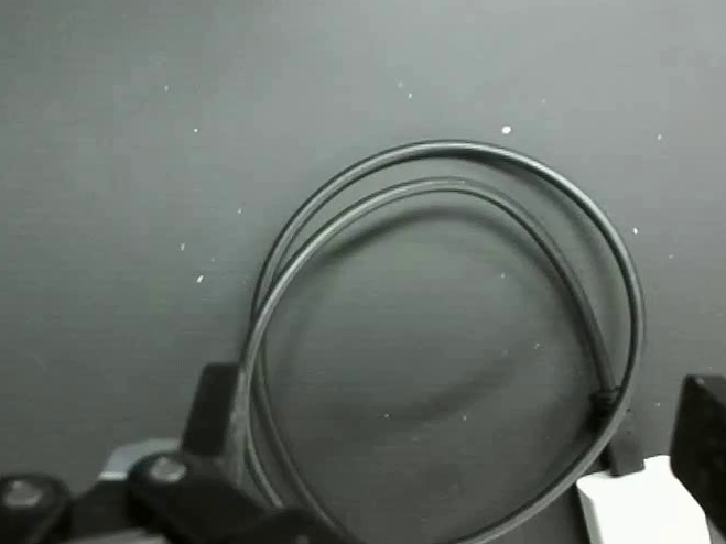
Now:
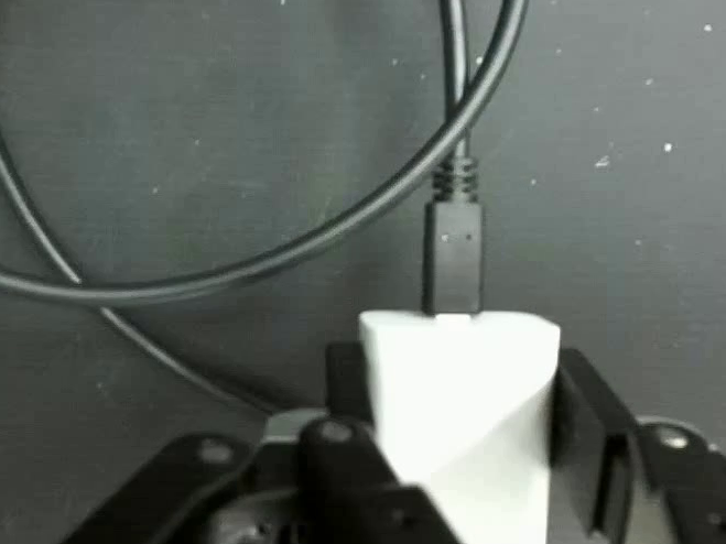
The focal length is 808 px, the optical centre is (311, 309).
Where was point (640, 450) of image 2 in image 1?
on the gripper
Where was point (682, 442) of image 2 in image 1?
on the gripper
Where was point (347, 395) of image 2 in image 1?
on the gripper
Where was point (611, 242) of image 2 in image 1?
out of view
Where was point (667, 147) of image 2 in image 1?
out of view
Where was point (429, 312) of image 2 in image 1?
moved
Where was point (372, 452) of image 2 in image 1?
on the gripper
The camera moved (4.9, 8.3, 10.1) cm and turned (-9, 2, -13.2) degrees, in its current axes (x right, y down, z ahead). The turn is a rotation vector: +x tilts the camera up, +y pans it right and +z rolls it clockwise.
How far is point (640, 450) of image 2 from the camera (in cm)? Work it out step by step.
Match in image 1: it moves with the camera, so can't triangulate
Depth by eye ≈ 12.3 cm
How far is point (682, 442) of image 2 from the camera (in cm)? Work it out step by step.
Match in image 1: it moves with the camera, so can't triangulate
Depth by eye ≈ 12.5 cm
